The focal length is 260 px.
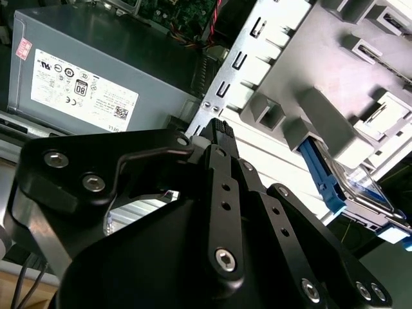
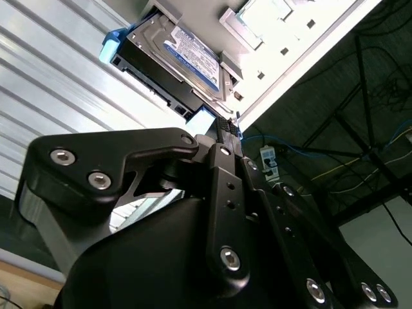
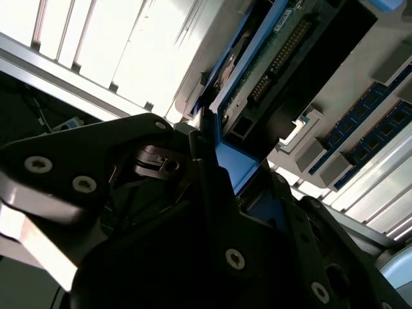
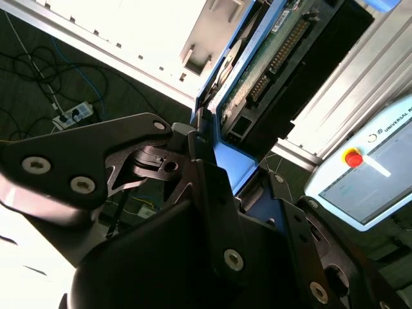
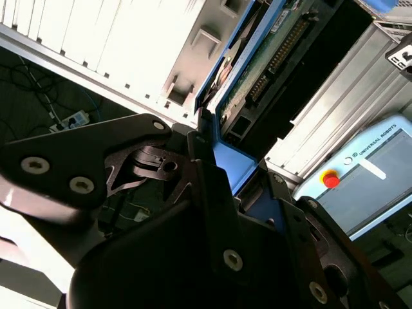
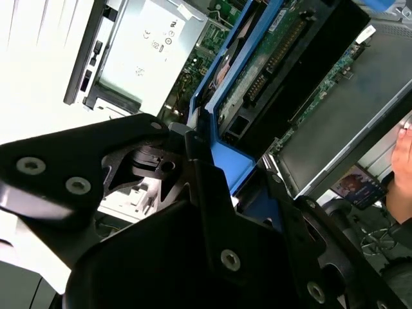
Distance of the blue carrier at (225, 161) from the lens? The camera is 13.2 centimetres from the blue carrier at (225, 161).
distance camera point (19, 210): Depth: 6.3 centimetres.
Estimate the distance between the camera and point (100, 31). Somewhere near 25.2 centimetres.
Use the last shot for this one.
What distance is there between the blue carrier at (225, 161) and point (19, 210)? My estimate is 9.0 centimetres.
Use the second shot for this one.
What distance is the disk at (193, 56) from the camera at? Estimated at 23.4 centimetres.
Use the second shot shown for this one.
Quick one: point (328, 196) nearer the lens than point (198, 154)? No
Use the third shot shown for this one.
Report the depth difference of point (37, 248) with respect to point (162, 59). About -17.8 centimetres.
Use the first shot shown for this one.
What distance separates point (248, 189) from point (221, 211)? About 3.2 centimetres, straight-line.
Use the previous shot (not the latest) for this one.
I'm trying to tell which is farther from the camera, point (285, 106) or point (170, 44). Looks like point (170, 44).
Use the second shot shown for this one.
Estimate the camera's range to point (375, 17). 102.0 centimetres from the camera.
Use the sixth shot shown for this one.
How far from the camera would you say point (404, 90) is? It's 29.4 centimetres away.
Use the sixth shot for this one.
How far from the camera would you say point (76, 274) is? 5.5 centimetres.
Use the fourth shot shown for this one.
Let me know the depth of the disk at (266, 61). I'd say 12.3 centimetres.
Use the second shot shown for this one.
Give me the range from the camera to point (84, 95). The depth is 35.2 centimetres.
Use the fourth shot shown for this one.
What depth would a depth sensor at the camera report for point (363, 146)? The depth is 49.1 centimetres.
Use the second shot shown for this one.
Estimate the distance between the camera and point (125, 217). 49.5 centimetres from the camera.
